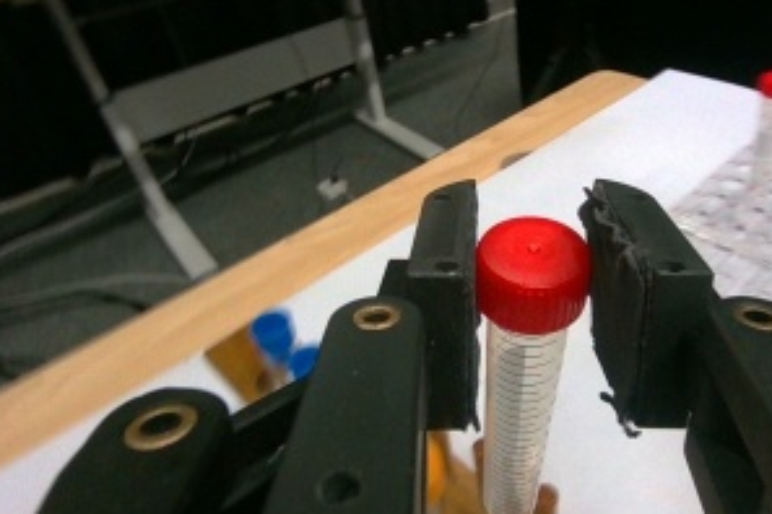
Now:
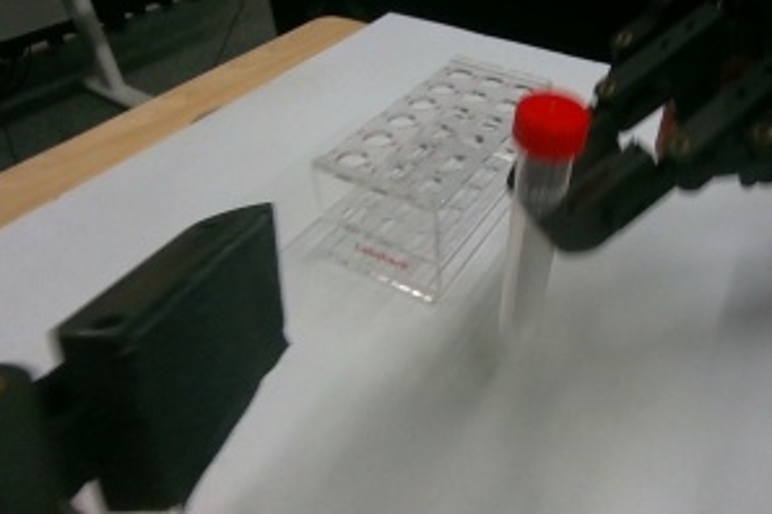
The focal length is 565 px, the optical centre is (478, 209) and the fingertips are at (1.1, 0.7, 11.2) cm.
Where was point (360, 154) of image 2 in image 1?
[699, 212]
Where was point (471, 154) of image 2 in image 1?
out of view
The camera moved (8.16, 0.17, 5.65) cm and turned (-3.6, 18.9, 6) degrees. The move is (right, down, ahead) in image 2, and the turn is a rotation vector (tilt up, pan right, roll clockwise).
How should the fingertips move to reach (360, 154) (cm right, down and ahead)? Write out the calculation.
In image 1: (699, 212)
Lens distortion: small
Without the rotation = (699, 212) rotated by (3.6, -18.9, -6) degrees = (500, 165)
Shift in x = 500 - 360 = 140 px
Pixels from centre = 500 - 478 = 22 px
Depth = (focal length * move right - pixels from centre * move ahead) / shift = (565 * 8.16 - 22 * 5.65) / 140 = (4610.4 - 124.3) / 140 = 4486.1 / 140 = 32.0 cm
Right of the camera = (x - centre x) * depth / focal length = (360 - 478) * 32.0 / 565 = -6.7 cm
Down from the camera = (y - centre y) * depth / focal length = (154 - 209) * 32.0 / 565 = -3.1 cm
Offset = (right, down, depth) - fingertips = (-6.7, -3.1, 32.0) - (1.1, 0.7, 11.2) = (-7.8, -3.8, 20.8) cm
Between the fingers? no
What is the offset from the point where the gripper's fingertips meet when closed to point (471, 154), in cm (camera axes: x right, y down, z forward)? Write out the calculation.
In image 1: out of view, so can't triangulate
Estimated depth ~ 32.0 cm
Right of the camera = (x - centre x) * depth / focal length = (471 - 478) * 32.0 / 565 = -0.4 cm
Down from the camera = (y - centre y) * depth / focal length = (154 - 209) * 32.0 / 565 = -3.1 cm
Offset = (right, down, depth) - fingertips = (-0.4, -3.1, 32.0) - (1.1, 0.7, 11.2) = (-1.5, -3.8, 20.8) cm
Between the fingers? no
